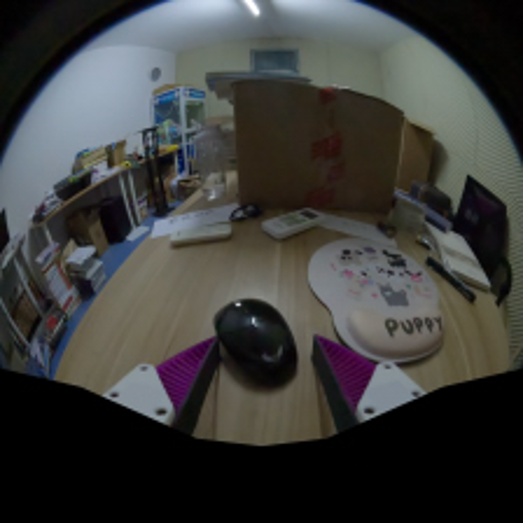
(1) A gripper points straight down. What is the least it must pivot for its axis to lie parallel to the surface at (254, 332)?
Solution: 71°
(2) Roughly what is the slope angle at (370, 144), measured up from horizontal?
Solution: 89°
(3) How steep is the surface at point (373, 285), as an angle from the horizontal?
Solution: 0°
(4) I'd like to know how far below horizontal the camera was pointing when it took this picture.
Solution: 37°
